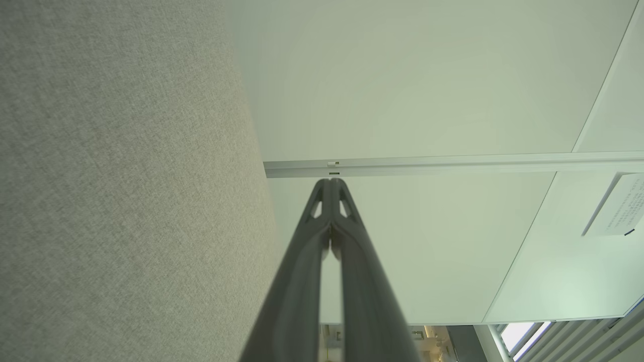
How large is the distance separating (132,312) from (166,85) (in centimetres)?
17.6

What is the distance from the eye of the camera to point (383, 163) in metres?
0.786

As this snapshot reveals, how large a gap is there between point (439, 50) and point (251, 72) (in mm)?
487

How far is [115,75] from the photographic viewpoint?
6.11 inches

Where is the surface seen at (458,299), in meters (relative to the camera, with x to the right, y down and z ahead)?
(0.667, 0.628, 1.178)

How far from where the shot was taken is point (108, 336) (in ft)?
0.482

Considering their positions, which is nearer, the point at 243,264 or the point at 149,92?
the point at 149,92

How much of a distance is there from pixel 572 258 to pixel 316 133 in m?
1.259

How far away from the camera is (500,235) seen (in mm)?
949

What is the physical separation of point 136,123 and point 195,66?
0.336ft

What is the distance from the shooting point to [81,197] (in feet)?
0.438

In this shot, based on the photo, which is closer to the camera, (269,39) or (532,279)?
(269,39)

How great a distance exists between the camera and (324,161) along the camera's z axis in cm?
78.9

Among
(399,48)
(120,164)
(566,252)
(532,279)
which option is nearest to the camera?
(120,164)

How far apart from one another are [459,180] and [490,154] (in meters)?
0.123

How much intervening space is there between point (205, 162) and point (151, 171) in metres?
0.071

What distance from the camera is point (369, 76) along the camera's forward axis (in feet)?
2.117

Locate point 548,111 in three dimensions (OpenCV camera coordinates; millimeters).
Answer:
(651, -175, 678)

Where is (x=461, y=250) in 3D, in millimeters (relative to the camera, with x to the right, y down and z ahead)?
(573, 323, 998)

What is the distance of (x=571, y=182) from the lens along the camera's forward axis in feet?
2.690

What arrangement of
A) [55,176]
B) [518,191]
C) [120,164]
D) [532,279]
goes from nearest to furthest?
[55,176]
[120,164]
[518,191]
[532,279]

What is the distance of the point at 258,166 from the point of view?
421 millimetres

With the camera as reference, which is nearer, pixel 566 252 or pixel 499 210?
pixel 499 210
